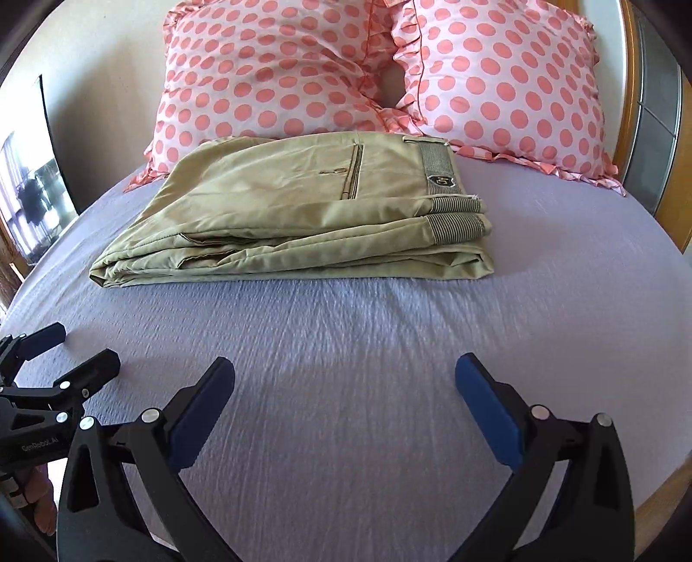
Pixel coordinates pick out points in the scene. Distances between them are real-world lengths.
Measure pixel (429,128) to pixel (336,267), straight line.
Answer:
0.295 m
Estimate depth: pixel (181,186).
Answer:
0.260 m
Out of pixel (497,132) and pixel (336,267), which is closer in?
Answer:
pixel (336,267)
Give the 3D distance separating pixel (501,232) and pixel (312,220).
Answer:
0.150 m
Tell me the distance from the viewpoint to pixel (536,377).
Answer:
0.103 m
